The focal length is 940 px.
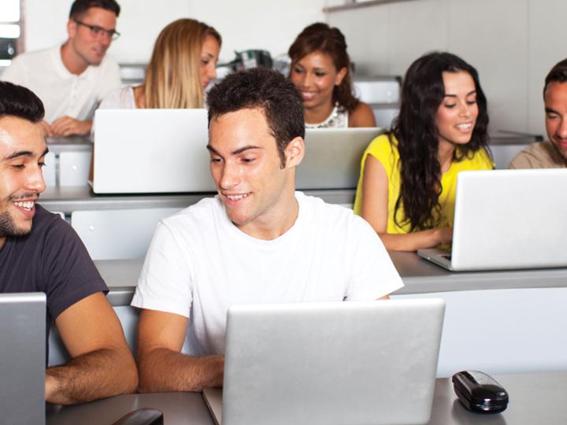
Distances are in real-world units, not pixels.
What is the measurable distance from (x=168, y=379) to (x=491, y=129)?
311cm

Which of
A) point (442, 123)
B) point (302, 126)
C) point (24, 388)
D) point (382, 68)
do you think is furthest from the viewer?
point (382, 68)

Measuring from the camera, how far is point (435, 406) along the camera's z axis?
4.33 ft

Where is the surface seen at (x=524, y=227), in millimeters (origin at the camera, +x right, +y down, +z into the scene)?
(522, 33, 2027)

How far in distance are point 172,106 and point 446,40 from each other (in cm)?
207

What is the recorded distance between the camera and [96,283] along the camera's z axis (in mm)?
1718

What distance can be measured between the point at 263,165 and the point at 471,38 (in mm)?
3052

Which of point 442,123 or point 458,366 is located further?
point 442,123

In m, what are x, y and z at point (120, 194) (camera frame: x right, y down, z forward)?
(-0.47, -0.05, 2.70)

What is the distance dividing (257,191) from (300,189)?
1077 mm

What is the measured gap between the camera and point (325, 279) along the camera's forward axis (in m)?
1.81

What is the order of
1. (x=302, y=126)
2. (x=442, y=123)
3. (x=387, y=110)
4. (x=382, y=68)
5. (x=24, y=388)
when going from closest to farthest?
1. (x=24, y=388)
2. (x=302, y=126)
3. (x=442, y=123)
4. (x=387, y=110)
5. (x=382, y=68)

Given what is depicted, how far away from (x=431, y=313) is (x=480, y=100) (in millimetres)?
1704

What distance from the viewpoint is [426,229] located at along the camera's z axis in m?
2.63

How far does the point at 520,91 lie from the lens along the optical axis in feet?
13.5

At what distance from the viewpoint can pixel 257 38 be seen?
22.1 ft

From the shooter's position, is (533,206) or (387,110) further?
(387,110)

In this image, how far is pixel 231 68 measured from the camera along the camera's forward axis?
18.3 ft

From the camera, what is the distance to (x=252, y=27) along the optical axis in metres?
6.72

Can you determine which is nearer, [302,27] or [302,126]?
[302,126]

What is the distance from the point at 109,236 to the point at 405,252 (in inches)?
35.5

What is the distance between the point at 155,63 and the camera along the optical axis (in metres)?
3.42

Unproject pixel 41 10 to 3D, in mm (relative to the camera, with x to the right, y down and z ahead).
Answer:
(-1649, -1376, 6433)
